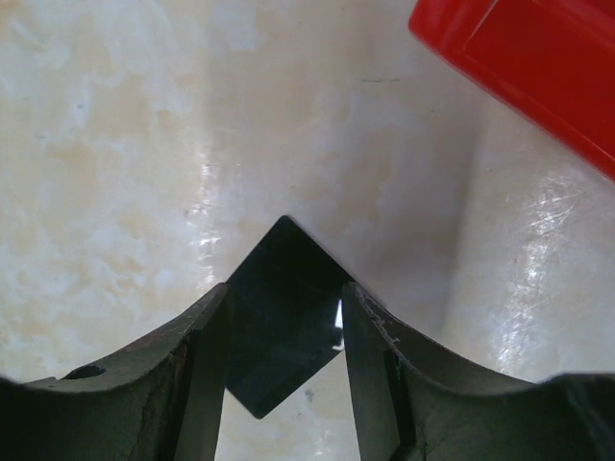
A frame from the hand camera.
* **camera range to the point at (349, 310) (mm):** 137
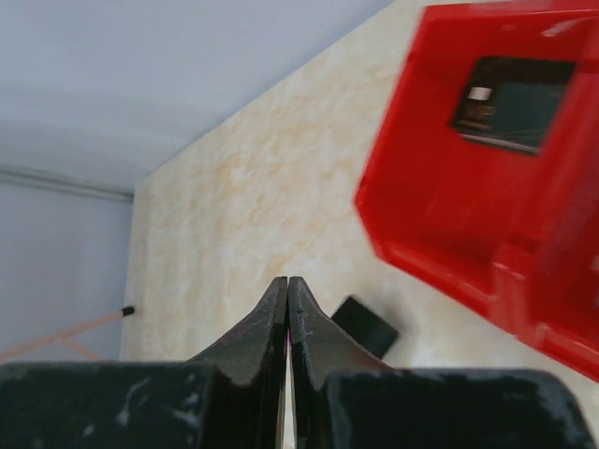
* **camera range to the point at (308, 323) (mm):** 96
